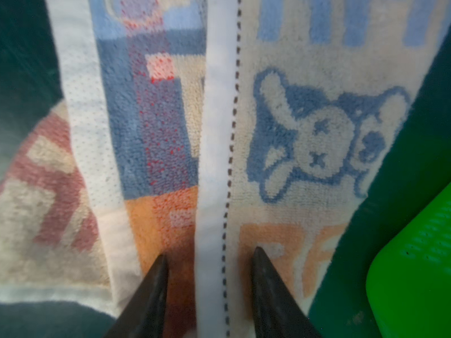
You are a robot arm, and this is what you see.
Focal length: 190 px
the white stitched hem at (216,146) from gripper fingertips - 6 cm
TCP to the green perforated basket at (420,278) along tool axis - 2 cm
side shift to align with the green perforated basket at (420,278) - 15 cm to the right
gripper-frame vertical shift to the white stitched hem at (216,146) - 5 cm up
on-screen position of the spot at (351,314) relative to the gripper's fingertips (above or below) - below
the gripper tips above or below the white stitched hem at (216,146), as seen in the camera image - below
